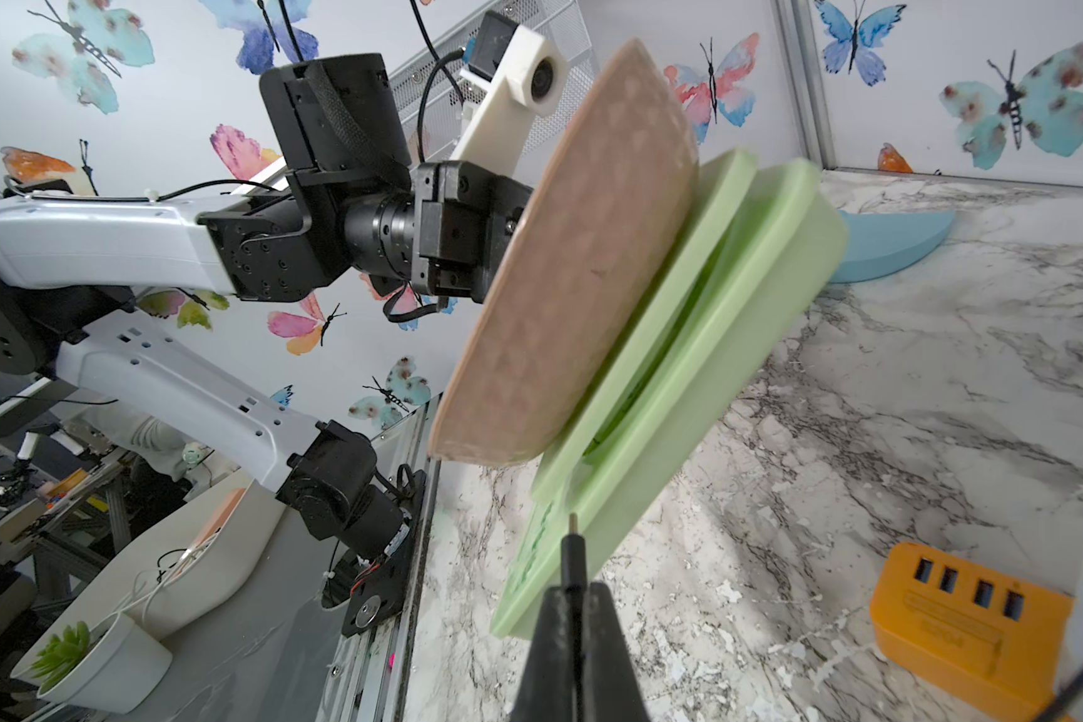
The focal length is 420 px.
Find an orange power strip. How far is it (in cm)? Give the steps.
Position in the image: (972, 627)
Endpoints: (947, 690), (990, 569)
Apparent size = sqrt((990 - 947)^2 + (690 - 569)^2) = 128 px
Actual size ≈ 5.6 cm
Depth = focal length * actual size / apparent size = 420 * 5.6 / 128 = 18.4 cm
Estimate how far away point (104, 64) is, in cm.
51.8
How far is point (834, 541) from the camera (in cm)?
26.6
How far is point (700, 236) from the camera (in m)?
0.096
